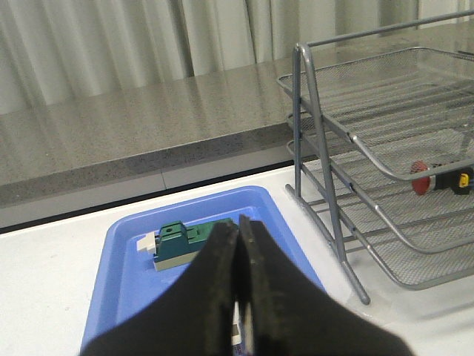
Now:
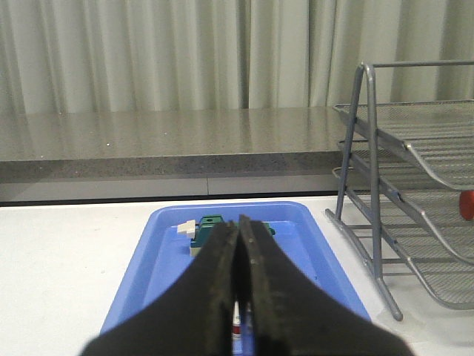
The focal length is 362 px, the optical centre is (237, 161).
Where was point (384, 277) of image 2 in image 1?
[348, 256]
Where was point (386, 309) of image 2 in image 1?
[354, 293]
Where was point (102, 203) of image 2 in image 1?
[55, 220]
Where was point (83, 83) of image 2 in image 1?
[7, 79]
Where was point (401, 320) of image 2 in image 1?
[368, 303]
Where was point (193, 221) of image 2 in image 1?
[152, 233]
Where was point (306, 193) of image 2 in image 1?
[264, 169]
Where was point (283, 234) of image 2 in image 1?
hidden
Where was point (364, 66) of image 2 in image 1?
[299, 48]
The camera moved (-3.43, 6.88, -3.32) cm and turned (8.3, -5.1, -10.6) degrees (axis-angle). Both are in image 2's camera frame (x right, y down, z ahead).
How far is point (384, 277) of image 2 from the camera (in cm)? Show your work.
In image 1: (348, 256)
Lens distortion: small
Without the rotation = (348, 256) rotated by (-8.3, 5.1, 10.6) degrees = (365, 343)
Parallax in y = 343 − 277 = 66 px
Pixels from centre = 343 − 161 = 182 px
Depth = (focal length × move down − pixels from centre × move ahead) / parallax = (362 × 6.88 − 182 × (-3.32)) / 66 = (2490.56 − (-604.24)) / 66 = 3094.8 / 66 = 46.9 cm
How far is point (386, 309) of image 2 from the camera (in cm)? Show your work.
In image 1: (354, 293)
Lens distortion: small
Without the rotation = (354, 293) rotated by (-8.3, 5.1, 10.6) degrees = (366, 387)
Parallax in y = 387 − 309 = 78 px
Pixels from centre = 387 − 161 = 226 px
Depth = (focal length × move down − pixels from centre × move ahead) / parallax = (362 × 6.88 − 226 × (-3.32)) / 78 = (2490.56 − (-750.32)) / 78 = 3240.88 / 78 = 41.5 cm
